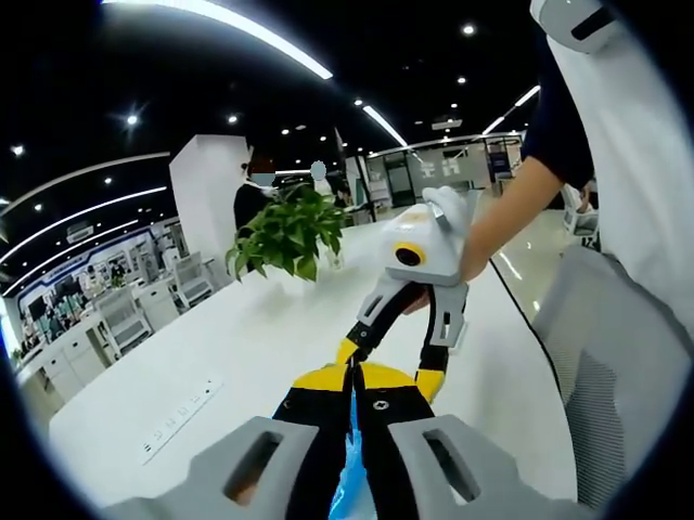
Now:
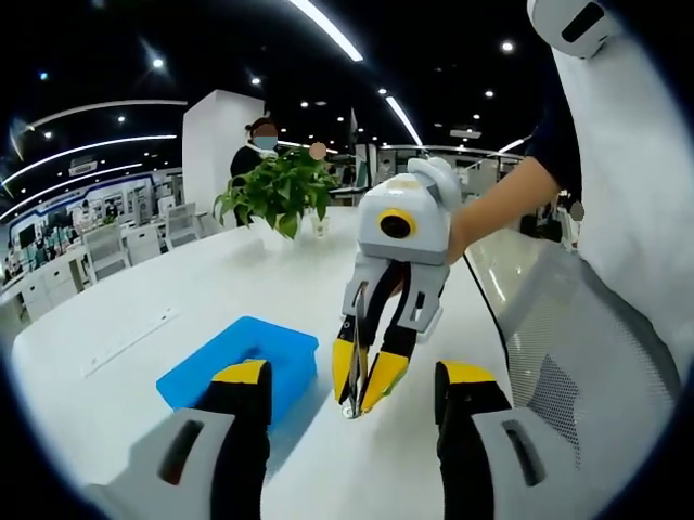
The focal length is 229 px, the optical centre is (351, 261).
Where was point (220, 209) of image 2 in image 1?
[234, 266]
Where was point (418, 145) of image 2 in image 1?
[403, 146]
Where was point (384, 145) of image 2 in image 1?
[371, 154]
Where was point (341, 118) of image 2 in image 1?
[323, 138]
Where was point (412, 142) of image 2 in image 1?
[397, 145]
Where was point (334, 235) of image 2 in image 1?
[350, 263]
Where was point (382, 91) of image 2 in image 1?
[357, 102]
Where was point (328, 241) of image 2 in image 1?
[345, 270]
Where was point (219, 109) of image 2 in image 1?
[203, 154]
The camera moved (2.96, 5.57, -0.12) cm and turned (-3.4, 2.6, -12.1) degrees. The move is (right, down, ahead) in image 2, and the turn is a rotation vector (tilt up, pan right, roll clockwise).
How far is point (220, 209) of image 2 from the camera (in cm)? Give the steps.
Same point in image 1: (234, 266)
Lens distortion: too large to triangulate
Estimated depth ≈ 58.9 cm
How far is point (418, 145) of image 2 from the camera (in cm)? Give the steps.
Same point in image 1: (403, 146)
Lens distortion: too large to triangulate
Estimated depth ≈ 490.8 cm
